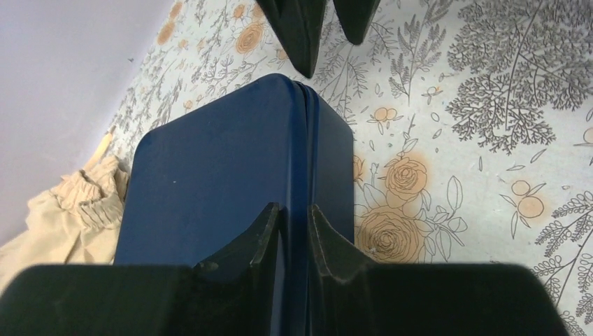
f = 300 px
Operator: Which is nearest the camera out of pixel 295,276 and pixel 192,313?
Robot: pixel 192,313
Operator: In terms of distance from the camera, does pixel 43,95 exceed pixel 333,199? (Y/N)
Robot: Y
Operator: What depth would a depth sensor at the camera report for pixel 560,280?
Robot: 5.5 inches
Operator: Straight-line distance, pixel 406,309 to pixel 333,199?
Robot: 5.7 inches
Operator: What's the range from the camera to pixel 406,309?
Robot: 1.2 inches
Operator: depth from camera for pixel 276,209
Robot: 5.2 inches
